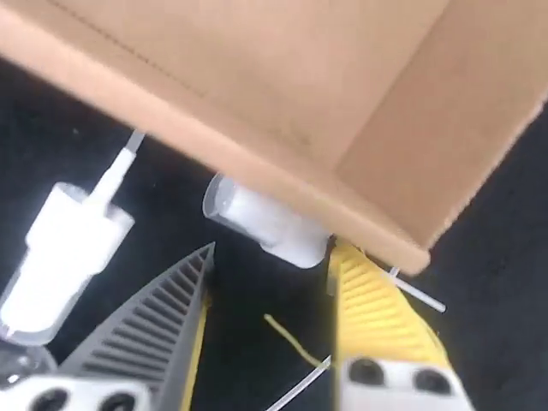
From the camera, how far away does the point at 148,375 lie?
80mm

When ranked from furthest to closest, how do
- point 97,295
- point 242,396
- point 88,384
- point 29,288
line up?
point 242,396, point 97,295, point 29,288, point 88,384

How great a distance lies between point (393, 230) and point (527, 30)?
0.061 metres

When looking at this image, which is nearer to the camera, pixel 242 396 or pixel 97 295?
pixel 97 295

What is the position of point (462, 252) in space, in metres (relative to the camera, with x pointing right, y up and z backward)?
(0.093, -0.025, -0.183)

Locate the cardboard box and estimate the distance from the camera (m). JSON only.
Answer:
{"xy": [258, 103], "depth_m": 0.128}

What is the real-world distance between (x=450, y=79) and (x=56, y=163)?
0.121 meters

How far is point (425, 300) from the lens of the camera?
0.613ft

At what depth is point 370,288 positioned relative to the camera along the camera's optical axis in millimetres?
104

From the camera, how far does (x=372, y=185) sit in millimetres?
123

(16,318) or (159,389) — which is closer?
(159,389)

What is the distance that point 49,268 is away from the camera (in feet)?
0.371

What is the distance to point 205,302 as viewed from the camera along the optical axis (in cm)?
11.5

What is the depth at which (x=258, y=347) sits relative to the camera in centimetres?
16.8

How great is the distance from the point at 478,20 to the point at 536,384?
0.241m

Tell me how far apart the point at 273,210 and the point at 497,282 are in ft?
0.464

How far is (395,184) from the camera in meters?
0.115

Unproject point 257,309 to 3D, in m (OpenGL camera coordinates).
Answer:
(-0.003, -0.045, -0.160)
